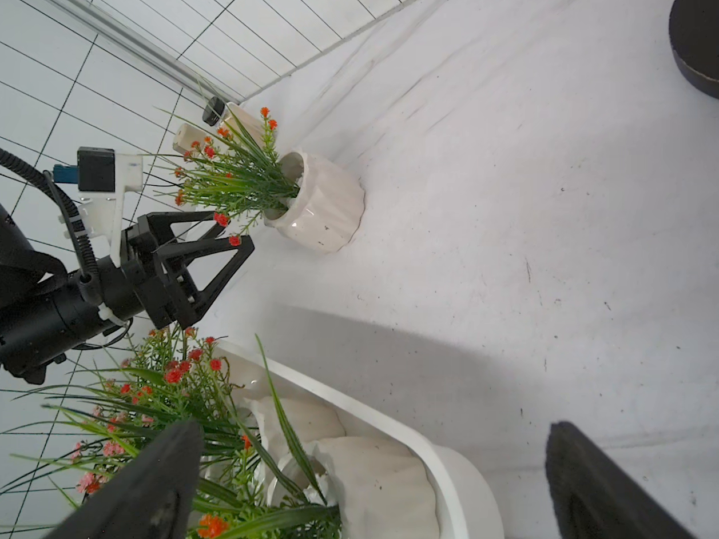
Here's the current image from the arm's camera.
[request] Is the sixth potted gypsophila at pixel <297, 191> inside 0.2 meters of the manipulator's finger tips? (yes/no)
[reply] no
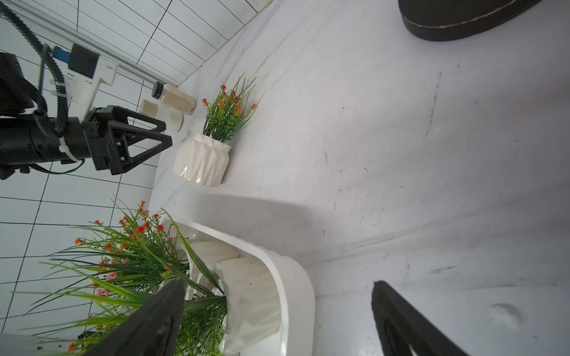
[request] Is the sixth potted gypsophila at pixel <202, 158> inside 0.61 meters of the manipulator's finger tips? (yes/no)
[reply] yes
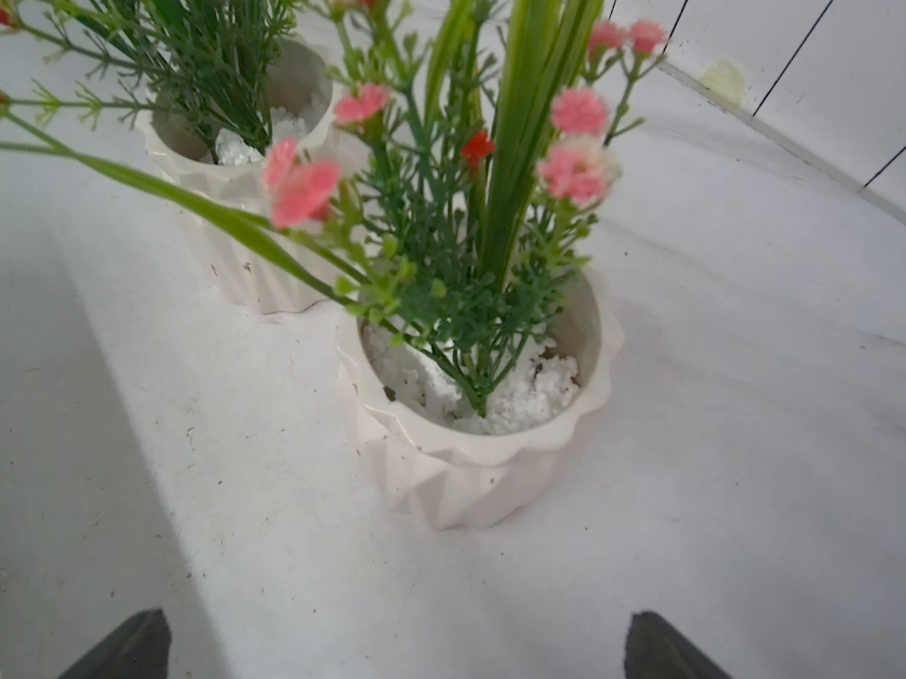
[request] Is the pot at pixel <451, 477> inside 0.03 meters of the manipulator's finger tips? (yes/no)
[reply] no
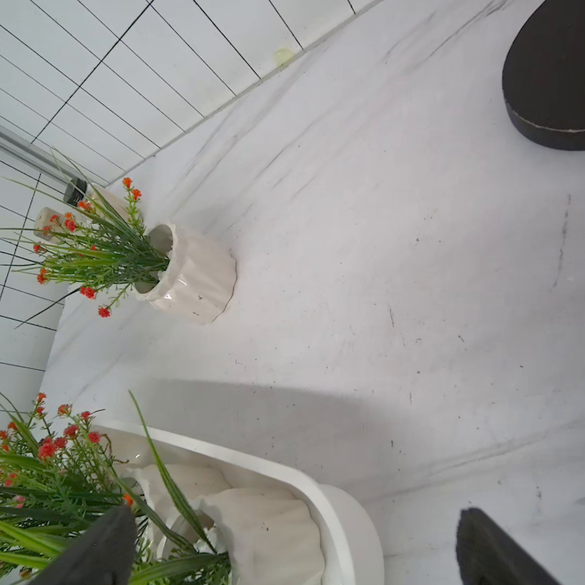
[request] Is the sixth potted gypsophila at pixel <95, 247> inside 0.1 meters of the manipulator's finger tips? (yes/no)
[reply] no
